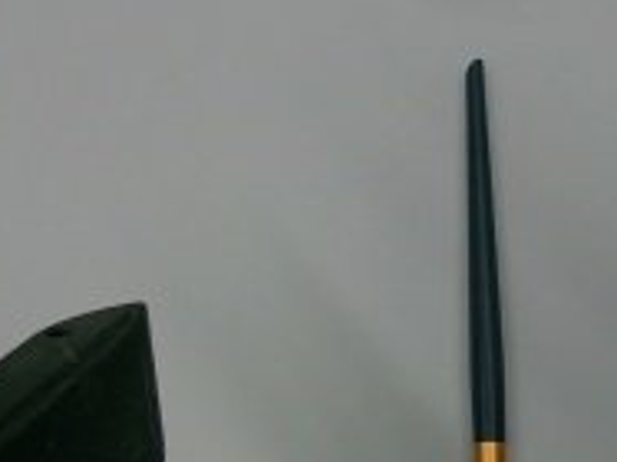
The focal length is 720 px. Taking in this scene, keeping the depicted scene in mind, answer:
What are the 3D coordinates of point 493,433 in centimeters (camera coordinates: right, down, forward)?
(4.2, 4.6, 15.6)

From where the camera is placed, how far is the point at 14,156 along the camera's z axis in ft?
0.716

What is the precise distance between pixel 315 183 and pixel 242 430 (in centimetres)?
6.8

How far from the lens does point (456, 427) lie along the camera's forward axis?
0.161 metres

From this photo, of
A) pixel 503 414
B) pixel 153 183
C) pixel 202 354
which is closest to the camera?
pixel 503 414

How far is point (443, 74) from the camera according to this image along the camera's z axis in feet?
0.688

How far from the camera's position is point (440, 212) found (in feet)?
0.618

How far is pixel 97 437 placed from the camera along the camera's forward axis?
0.077m

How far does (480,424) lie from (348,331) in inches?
1.57

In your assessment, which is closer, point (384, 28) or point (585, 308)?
point (585, 308)

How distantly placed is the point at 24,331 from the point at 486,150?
0.126 m

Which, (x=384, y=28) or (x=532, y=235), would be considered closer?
(x=532, y=235)

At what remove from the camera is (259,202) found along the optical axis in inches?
7.82

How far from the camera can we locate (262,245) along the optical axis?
0.192 meters

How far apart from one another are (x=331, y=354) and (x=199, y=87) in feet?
0.301

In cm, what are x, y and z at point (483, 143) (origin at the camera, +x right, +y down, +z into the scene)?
(4.8, -2.4, 19.3)

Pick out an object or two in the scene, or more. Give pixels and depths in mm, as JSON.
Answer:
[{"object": "brush", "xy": [486, 298], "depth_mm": 171}]

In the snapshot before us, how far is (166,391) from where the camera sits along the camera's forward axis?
7.00 inches
